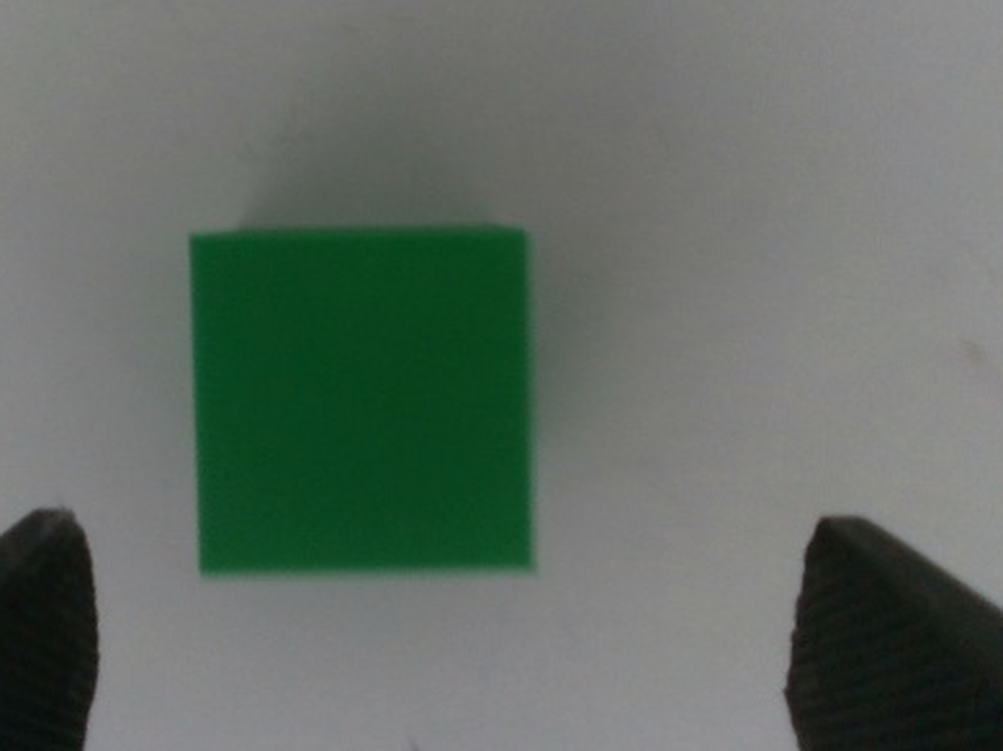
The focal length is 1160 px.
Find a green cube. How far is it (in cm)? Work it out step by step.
Position in the image: (361, 325)
Edges: (358, 231), (364, 570)
Apparent size = √((364 − 358)² + (570 − 231)²) = 339 px
True size ≈ 5.2 cm
Depth = focal length × true size / apparent size = 1160 × 5.2 / 339 = 17.8 cm
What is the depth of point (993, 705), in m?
0.084
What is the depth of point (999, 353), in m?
0.220
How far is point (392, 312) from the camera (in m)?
0.174
